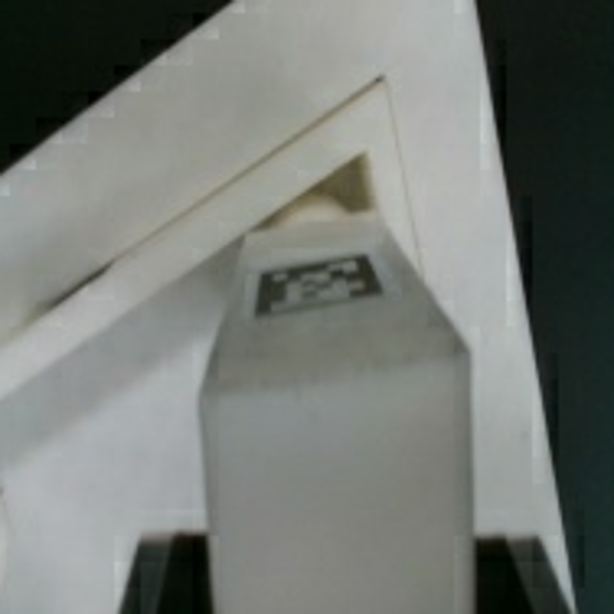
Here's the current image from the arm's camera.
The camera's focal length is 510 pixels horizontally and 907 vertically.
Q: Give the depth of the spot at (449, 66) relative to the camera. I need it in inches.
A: 4.3 in
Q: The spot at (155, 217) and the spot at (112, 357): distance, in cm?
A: 4.6 cm
